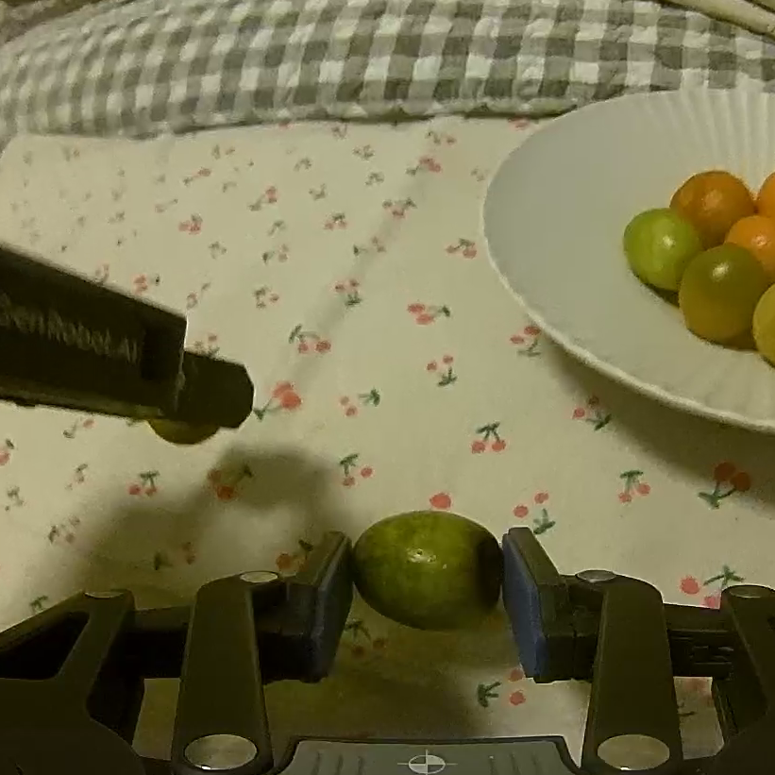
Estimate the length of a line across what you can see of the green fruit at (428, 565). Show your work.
Actual size: about 2.4 cm
Opposite edges: (428, 510), (428, 631)
Size in the image = 631 - 510 = 121 px
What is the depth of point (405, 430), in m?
0.23
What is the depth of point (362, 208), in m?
0.33
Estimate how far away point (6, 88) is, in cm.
51.1
